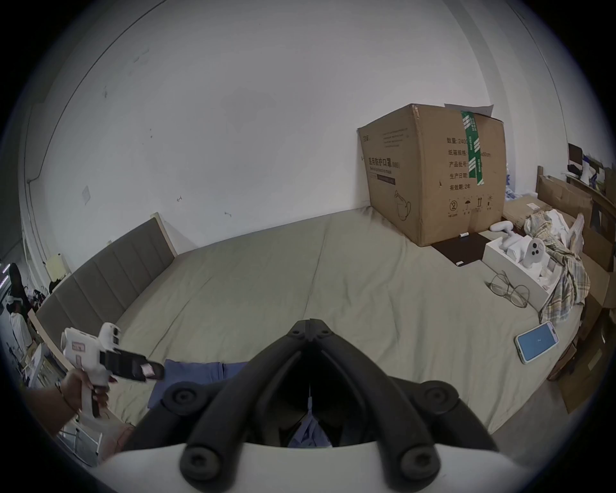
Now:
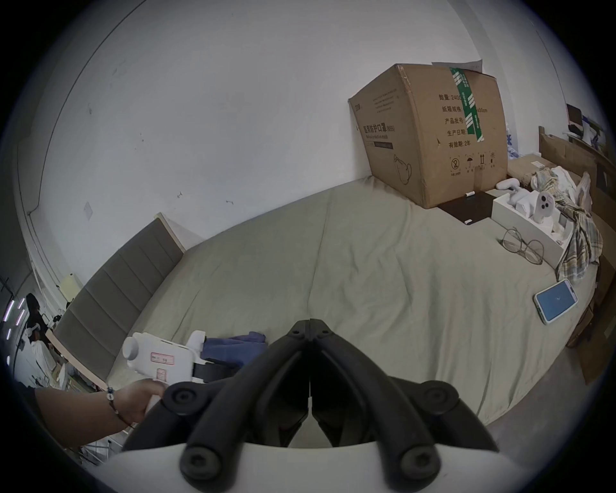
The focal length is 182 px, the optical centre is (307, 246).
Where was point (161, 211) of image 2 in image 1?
[158, 211]
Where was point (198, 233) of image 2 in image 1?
[192, 239]
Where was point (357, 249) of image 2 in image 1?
[351, 281]
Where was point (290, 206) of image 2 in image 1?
[287, 227]
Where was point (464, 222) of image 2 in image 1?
[456, 264]
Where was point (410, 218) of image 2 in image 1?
[404, 255]
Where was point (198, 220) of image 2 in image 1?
[194, 227]
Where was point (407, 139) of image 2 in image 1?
[411, 178]
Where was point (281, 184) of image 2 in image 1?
[282, 204]
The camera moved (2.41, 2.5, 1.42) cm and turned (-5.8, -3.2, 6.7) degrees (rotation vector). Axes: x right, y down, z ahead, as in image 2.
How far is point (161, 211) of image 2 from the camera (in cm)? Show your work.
In image 1: (158, 211)
Lens distortion: too large to triangulate
Depth ≈ 108.9 cm
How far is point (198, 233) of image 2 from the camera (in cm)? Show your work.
In image 1: (192, 239)
Lens distortion: too large to triangulate
Depth ≈ 121.2 cm
